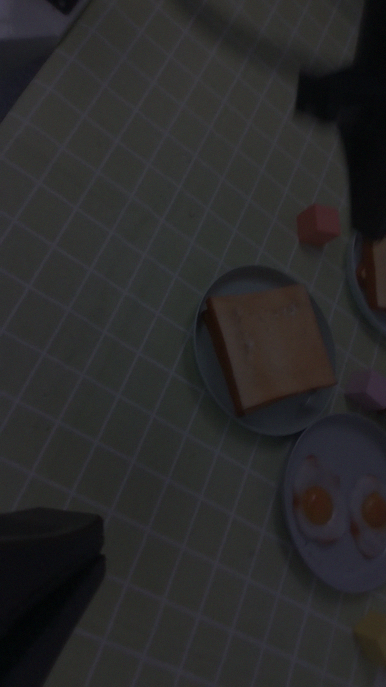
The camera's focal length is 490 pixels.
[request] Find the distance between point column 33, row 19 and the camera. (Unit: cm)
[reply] 49.8 cm
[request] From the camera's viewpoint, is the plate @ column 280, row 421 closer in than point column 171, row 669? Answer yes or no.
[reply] No
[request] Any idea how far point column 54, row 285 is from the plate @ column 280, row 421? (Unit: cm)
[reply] 27.7 cm
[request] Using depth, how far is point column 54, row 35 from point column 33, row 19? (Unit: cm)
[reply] 2.4 cm
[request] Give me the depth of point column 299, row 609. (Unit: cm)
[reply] 50.0 cm
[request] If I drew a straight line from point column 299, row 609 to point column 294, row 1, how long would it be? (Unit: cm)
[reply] 82.0 cm
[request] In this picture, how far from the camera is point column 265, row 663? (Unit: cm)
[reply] 47.0 cm
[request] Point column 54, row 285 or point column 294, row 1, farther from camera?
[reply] Point column 294, row 1
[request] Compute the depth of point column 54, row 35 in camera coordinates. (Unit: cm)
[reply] 50.8 cm
